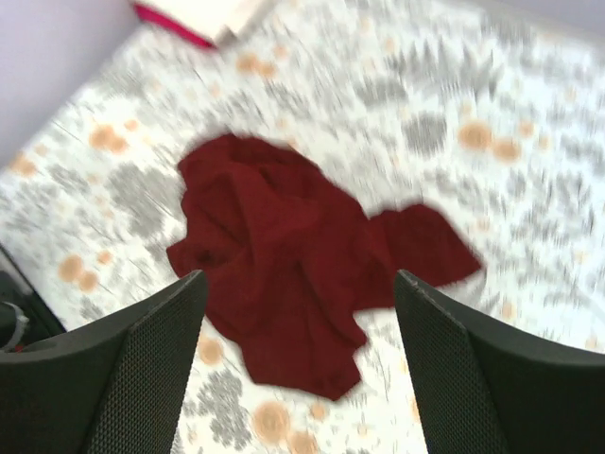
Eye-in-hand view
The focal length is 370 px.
<question>Robot, how far are your fingertips from the maroon cloth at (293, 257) (cm)? A rough figure will do. Answer in a sentence.</question>
<answer>It's 27 centimeters.</answer>
